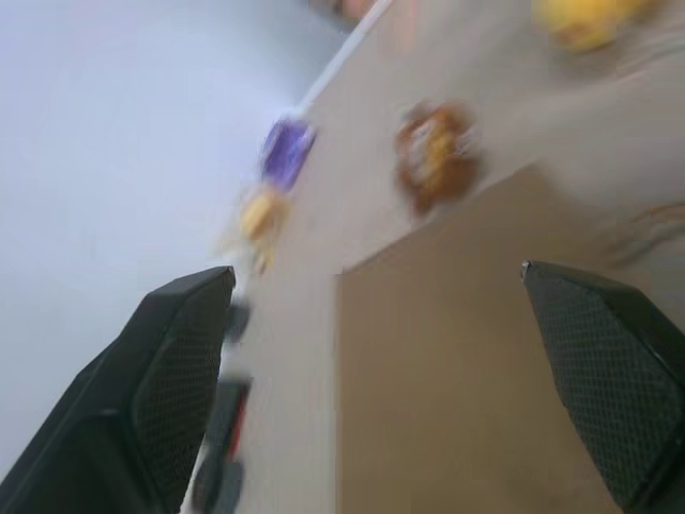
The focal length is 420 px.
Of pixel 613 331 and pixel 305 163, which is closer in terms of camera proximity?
pixel 613 331

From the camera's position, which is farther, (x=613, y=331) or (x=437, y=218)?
(x=437, y=218)

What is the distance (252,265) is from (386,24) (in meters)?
0.454

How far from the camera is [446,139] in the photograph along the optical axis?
0.298m

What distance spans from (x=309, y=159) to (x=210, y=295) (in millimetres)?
661

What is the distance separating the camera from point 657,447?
6.1cm

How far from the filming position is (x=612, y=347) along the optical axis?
0.229 ft

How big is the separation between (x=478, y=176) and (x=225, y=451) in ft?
1.416

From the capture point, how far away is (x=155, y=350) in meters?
0.062

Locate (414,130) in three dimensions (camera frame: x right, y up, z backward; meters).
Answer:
(0.057, 0.101, -0.336)

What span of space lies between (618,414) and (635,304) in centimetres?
1.9

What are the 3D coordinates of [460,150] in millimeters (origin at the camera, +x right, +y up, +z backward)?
(83, 76, -299)

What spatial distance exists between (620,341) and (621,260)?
0.145 metres

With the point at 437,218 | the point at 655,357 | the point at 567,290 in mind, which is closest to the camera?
the point at 655,357

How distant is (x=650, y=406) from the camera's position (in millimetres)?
62

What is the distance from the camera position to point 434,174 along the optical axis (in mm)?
311

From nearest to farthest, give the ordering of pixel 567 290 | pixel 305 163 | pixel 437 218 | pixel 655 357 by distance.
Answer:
pixel 655 357 < pixel 567 290 < pixel 437 218 < pixel 305 163

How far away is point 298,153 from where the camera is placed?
2.410 ft

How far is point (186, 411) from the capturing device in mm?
70

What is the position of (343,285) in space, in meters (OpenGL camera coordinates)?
(0.000, -0.020, -0.296)

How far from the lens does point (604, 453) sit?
0.071 m

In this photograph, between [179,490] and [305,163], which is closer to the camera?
[179,490]

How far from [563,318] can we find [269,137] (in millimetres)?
738
